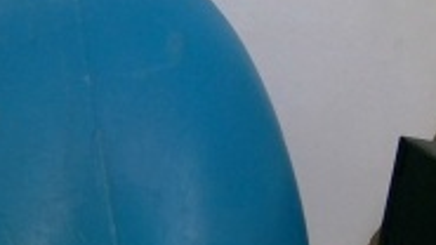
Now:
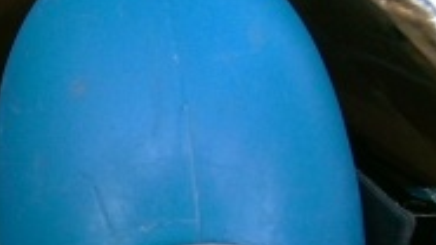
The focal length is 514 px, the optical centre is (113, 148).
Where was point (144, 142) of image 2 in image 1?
moved
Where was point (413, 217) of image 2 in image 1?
moved
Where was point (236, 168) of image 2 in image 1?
moved
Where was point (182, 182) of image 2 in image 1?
moved
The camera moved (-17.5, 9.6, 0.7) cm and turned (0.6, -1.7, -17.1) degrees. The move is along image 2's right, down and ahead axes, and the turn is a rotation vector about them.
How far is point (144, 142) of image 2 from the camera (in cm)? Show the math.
In image 1: it moved, so can't triangulate
Depth ≈ 7.5 cm
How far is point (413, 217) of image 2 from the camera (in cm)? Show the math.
In image 1: it moved, so can't triangulate
Depth ≈ 7.7 cm
